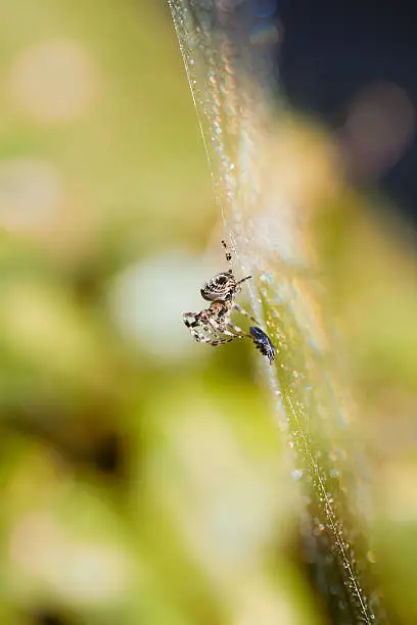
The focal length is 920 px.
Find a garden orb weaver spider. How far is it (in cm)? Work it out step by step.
Position in the image: (219, 309)
Edge pixels: (213, 345), (225, 242)
Span in the image = √((225 − 213)² + (345 − 242)²) = 104 px
True span ≈ 1.9 cm
Distance = focal length × true span / span in the image = 920 × 1.9 / 104 = 16.8 cm
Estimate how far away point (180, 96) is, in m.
0.199
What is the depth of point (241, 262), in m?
0.162
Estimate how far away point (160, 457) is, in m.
0.167
